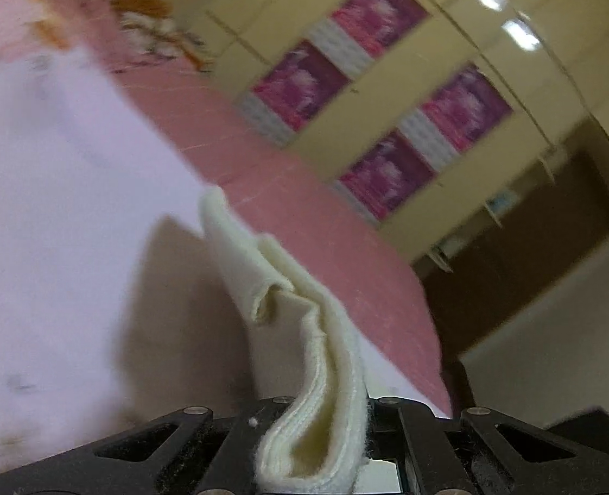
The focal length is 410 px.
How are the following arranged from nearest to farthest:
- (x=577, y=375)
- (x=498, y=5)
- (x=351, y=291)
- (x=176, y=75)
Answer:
(x=351, y=291) → (x=176, y=75) → (x=498, y=5) → (x=577, y=375)

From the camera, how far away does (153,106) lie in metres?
1.064

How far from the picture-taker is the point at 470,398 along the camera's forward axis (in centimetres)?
281.7

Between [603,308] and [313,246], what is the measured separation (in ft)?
7.961

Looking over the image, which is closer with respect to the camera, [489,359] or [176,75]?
[176,75]

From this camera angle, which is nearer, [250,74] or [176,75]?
[176,75]

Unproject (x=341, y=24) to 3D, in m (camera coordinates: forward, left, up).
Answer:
(1.952, -0.174, 1.205)

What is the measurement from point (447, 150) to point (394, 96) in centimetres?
41.9

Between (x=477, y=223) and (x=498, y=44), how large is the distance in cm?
125.5

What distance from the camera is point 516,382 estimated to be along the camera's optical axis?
8.367ft

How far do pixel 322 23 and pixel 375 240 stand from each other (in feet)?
4.012

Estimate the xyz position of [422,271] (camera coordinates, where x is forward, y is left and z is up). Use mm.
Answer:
(2809, -831, -167)

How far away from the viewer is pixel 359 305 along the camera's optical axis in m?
1.091

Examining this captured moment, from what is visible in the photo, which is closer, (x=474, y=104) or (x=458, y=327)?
(x=474, y=104)

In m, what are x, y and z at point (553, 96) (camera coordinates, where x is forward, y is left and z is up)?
(1.895, -1.389, 0.899)

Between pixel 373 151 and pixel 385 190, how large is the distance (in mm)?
236

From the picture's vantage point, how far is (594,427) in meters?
1.672

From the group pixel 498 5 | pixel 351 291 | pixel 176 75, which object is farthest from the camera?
pixel 498 5

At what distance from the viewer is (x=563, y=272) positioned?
271.9 centimetres

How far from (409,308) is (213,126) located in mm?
946

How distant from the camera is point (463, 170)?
216.9cm

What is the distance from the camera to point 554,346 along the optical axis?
2.476 metres

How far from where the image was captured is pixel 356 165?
2.239 m
